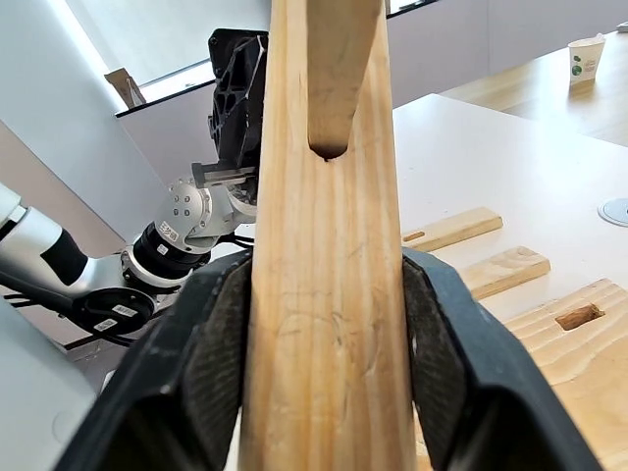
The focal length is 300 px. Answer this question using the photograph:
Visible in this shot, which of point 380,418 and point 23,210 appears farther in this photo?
point 23,210

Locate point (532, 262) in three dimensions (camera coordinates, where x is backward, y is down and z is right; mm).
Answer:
(-321, 21, 225)

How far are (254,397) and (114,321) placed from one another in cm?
34.1

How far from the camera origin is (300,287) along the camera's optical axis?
0.251ft

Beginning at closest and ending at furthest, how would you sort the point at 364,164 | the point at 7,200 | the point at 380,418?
the point at 380,418 < the point at 364,164 < the point at 7,200

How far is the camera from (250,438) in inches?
2.66

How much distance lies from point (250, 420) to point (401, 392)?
0.117ft

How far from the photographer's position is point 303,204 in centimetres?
8.5

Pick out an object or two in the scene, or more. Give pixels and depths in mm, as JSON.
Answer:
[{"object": "crossbar", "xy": [338, 59], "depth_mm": 66}, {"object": "leg", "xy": [330, 197], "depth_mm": 85}]

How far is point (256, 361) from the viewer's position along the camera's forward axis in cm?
7.3

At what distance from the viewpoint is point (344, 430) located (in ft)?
0.217

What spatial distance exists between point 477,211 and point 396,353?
0.410m

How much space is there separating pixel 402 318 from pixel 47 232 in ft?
1.186

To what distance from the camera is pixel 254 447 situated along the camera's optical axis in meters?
0.067

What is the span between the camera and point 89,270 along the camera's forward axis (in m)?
0.318

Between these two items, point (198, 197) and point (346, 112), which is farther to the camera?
point (198, 197)

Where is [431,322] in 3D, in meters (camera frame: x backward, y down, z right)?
(-0.064, 0.017, 0.023)

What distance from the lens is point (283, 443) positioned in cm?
6.6
